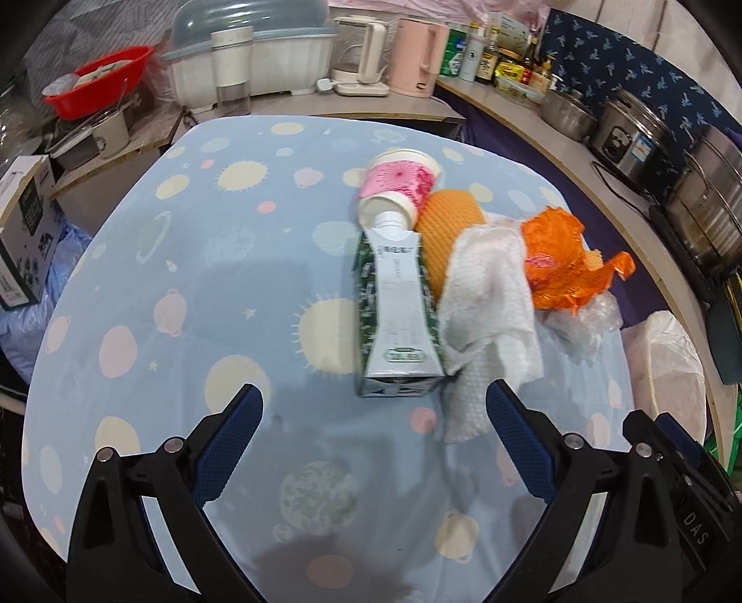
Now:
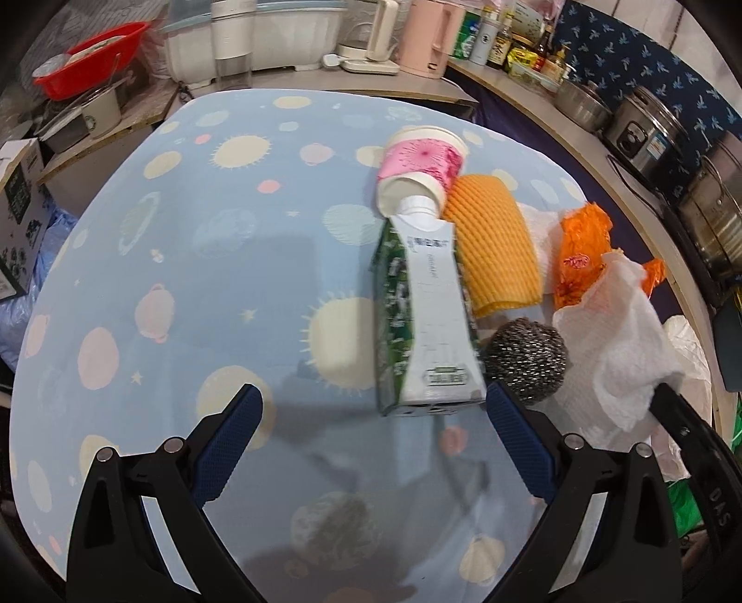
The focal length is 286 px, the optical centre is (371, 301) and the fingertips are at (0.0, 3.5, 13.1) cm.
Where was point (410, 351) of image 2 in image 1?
[375, 335]
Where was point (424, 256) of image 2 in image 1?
[390, 260]
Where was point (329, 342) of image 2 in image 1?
[316, 334]
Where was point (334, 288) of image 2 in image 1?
[320, 291]
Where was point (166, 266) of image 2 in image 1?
[179, 274]
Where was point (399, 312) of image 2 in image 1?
[367, 305]
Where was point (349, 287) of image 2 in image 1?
[333, 290]
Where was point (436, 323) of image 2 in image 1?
[398, 313]
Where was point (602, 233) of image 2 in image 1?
[570, 235]
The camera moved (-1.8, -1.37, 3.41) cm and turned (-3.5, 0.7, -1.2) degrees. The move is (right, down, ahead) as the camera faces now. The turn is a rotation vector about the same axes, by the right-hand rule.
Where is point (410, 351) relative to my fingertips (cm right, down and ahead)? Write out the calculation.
In image 1: (375, 335)
Lens distortion: small
With the camera's turn undone = (375, 335) rotated by (3.5, -0.7, 1.2) degrees = (371, 317)
Parallax in x = 371 − 410 = -39 px
Pixels from centre = 371 − 371 = 0 px
Depth = (focal length × move right − pixels from centre × move ahead) ÷ parallax = (286 × (-1.8) − 0 × 3.41) ÷ (-39) = (-514.8 − 0) ÷ (-39) = -514.8 ÷ (-39) = 13.2 cm
Right of the camera = (x − centre x) × depth ÷ focal length = (410 − 371) × 13.2 ÷ 286 = 1.8 cm
Down from the camera = (y − centre y) × depth ÷ focal length = (351 − 301) × 13.2 ÷ 286 = 2.3 cm
Offset = (right, down, depth) − fingertips = (1.8, 2.3, 13.2) − (0.0, 3.5, 13.1) = (1.8, -1.2, 0.1) cm
Between the fingers? maybe
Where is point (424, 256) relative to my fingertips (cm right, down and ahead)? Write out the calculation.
In image 1: (390, 260)
Lens distortion: small
With the camera's turn undone = (390, 260) rotated by (3.5, -0.7, 1.2) degrees = (388, 242)
Parallax in x = 388 − 424 = -36 px
Pixels from centre = 388 − 371 = 17 px
Depth = (focal length × move right − pixels from centre × move ahead) ÷ parallax = (286 × (-1.8) − 17 × 3.41) ÷ (-36) = (-514.8 − 57.97) ÷ (-36) = -572.77 ÷ (-36) = 15.9 cm
Right of the camera = (x − centre x) × depth ÷ focal length = (424 − 371) × 15.9 ÷ 286 = 2.9 cm
Down from the camera = (y − centre y) × depth ÷ focal length = (256 − 301) × 15.9 ÷ 286 = -2.5 cm
Offset = (right, down, depth) − fingertips = (2.9, -2.5, 15.9) − (0.0, 3.5, 13.1) = (2.9, -6.0, 2.8) cm
Between the fingers? no
